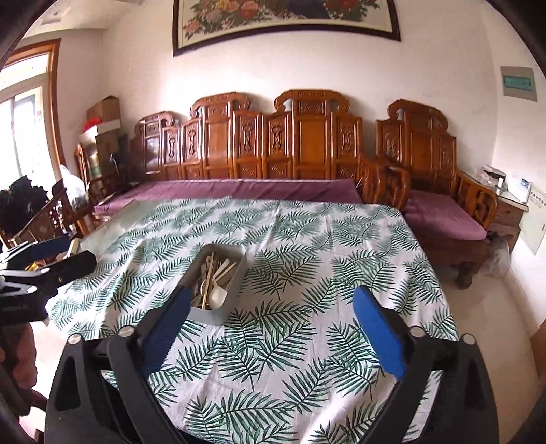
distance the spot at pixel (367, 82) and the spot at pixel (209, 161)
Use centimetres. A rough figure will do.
135 cm

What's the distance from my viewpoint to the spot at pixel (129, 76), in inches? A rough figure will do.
53 in

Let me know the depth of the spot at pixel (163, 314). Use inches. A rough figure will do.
3 in

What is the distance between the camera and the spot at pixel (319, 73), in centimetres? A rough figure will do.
115 cm

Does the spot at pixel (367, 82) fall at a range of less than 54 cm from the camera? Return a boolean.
False

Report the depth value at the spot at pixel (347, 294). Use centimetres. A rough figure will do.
44 cm

